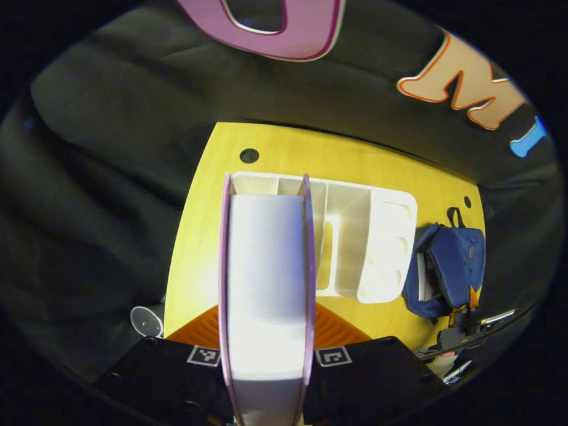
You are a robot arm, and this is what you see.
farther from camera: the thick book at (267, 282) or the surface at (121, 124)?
the surface at (121, 124)

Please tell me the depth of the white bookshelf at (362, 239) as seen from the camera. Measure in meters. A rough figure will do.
about 0.35 meters

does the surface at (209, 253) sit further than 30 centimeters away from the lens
yes

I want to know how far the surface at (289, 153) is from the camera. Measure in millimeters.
about 570 millimeters

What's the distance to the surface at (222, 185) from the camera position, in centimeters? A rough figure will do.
about 53 centimeters

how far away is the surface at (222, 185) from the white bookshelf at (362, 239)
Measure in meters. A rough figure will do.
about 0.39 meters

